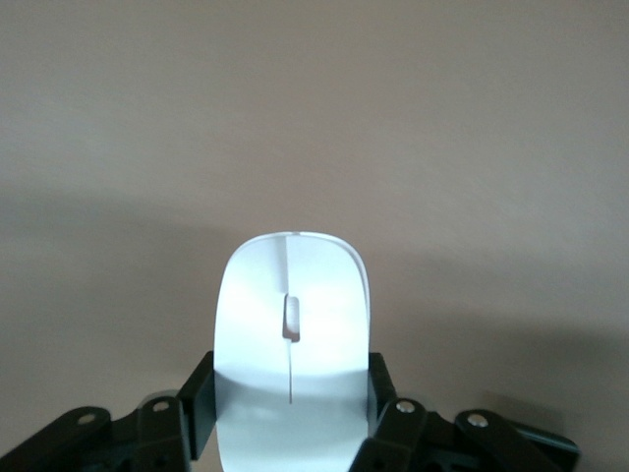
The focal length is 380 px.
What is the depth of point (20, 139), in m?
0.270
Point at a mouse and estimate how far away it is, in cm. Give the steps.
Location: (291, 328)
Opposite edges: (214, 351), (368, 351)
Span in the image = 368 − 214 = 154 px
Physical span ≈ 5.3 cm
Distance = focal length × physical span / span in the image = 380 × 5.3 / 154 = 13.1 cm
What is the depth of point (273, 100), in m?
0.273
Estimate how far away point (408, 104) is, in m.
0.276
